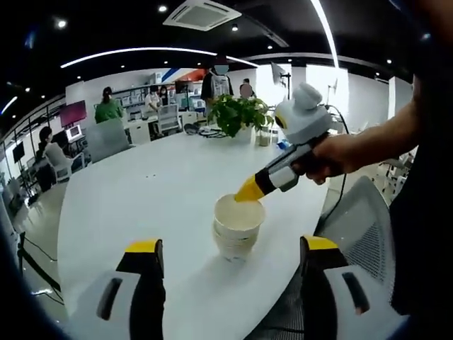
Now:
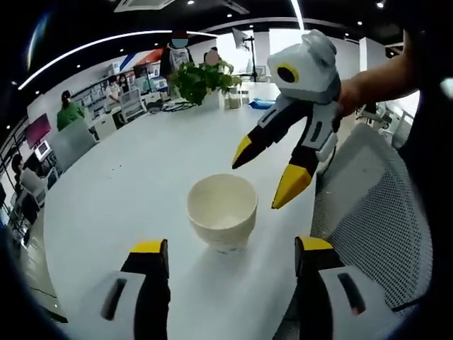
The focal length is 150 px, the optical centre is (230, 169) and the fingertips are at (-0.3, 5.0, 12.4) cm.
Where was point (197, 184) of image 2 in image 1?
[221, 198]
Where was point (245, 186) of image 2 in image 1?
[257, 205]
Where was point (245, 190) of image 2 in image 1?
[256, 207]
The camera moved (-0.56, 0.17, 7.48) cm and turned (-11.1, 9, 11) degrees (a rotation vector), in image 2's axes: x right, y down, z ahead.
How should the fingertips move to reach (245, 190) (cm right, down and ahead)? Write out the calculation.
In image 1: (256, 207)
Lens distortion: too large to triangulate
Depth by eye ≈ 16.4 cm
Right of the camera = (x - centre x) · depth / focal length = (245 - 230) · 16.4 / 150 = 1.6 cm
Down from the camera = (y - centre y) · depth / focal length = (190 - 169) · 16.4 / 150 = 2.3 cm
Offset = (right, down, depth) - fingertips = (1.6, 2.3, 16.4) - (-0.3, 5.0, 12.4) = (1.9, -2.7, 4.0) cm
Is that point where the fingertips would close? no
